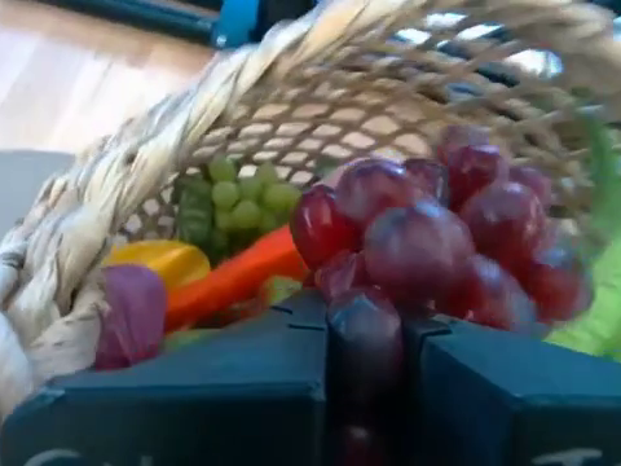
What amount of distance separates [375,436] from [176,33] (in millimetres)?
432

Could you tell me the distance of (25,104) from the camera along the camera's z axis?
13.56 inches

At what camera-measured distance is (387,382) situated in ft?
0.245

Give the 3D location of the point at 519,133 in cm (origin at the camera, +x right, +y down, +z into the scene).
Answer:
(11.0, -5.2, 22.1)

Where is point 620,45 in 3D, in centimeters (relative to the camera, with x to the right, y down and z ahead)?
(11.8, -7.1, 16.0)

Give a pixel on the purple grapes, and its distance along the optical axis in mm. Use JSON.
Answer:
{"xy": [439, 240], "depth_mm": 84}

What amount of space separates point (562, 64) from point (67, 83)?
374 millimetres

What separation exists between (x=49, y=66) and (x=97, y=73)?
0.040m

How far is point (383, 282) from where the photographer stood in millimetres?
87

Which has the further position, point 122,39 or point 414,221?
point 122,39

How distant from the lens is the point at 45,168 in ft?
1.055

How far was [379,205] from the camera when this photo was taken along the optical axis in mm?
97

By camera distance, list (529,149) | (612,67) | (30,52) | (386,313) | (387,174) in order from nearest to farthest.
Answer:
1. (386,313)
2. (387,174)
3. (612,67)
4. (529,149)
5. (30,52)

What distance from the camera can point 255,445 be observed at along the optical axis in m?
0.038

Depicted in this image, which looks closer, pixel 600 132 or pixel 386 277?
pixel 386 277

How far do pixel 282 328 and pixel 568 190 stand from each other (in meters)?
0.206

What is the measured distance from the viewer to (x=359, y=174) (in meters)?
0.101

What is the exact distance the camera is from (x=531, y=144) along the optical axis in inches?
8.83
